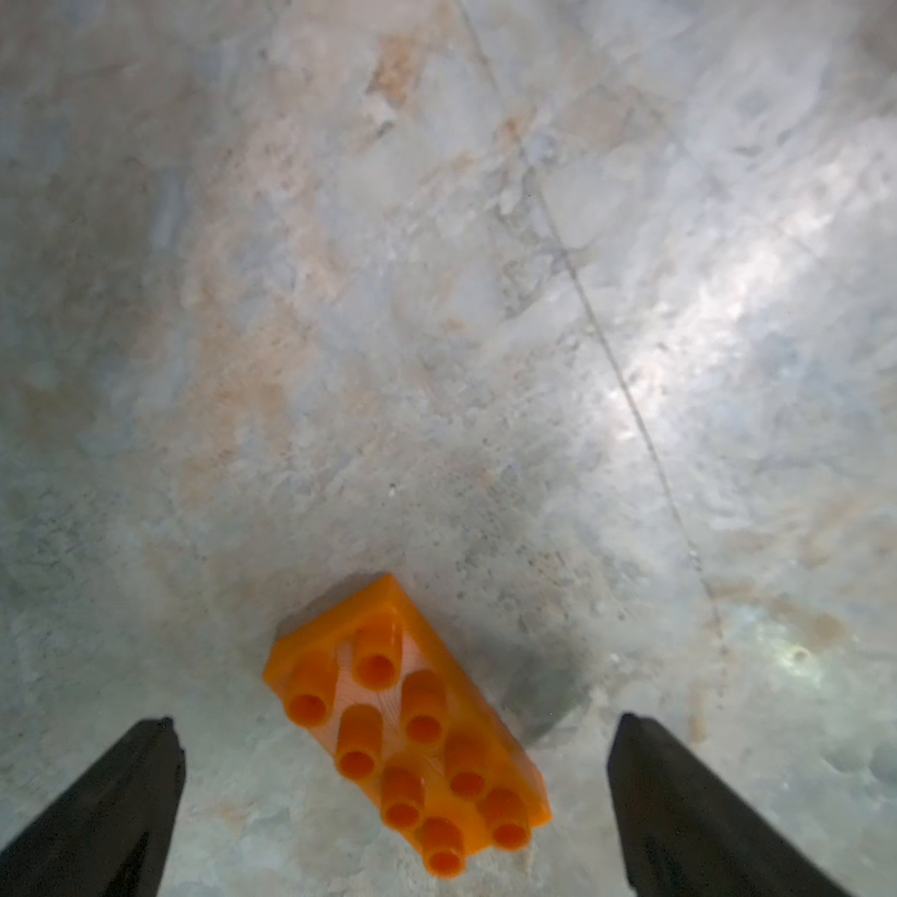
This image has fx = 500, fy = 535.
[INFO] distance from fingertips to the orange brick @ 405,722: 0.4 centimetres.
